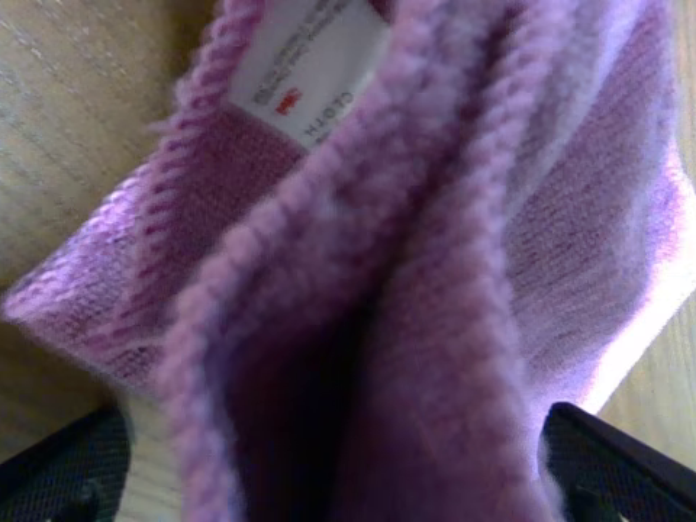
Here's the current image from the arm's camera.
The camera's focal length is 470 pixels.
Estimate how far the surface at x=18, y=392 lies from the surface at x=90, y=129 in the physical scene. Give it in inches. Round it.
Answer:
2in.
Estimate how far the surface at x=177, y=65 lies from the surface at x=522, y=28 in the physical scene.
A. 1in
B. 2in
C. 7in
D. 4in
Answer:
B. 2in
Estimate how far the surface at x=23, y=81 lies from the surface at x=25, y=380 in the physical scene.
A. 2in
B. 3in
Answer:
A. 2in
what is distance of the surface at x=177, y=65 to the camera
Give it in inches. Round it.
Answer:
3in.
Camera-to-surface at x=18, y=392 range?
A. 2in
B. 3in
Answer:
B. 3in
